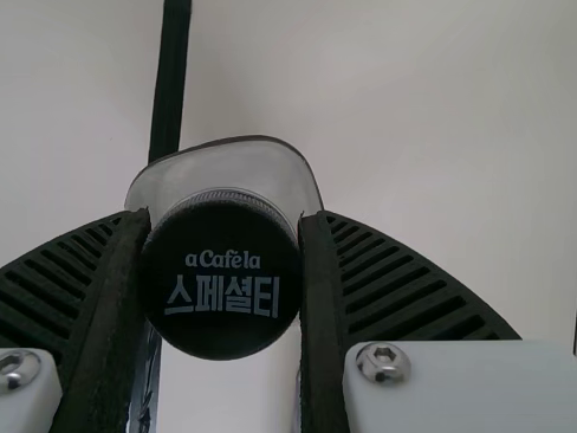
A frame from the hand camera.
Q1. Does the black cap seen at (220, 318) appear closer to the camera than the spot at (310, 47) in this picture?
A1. yep

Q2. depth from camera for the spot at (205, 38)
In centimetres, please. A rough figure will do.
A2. 31 centimetres

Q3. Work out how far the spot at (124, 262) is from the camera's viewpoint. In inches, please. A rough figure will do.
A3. 4 inches

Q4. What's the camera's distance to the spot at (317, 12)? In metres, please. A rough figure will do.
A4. 0.32 metres

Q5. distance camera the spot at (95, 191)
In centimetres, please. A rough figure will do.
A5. 31 centimetres

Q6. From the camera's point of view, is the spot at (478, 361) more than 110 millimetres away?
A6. nope

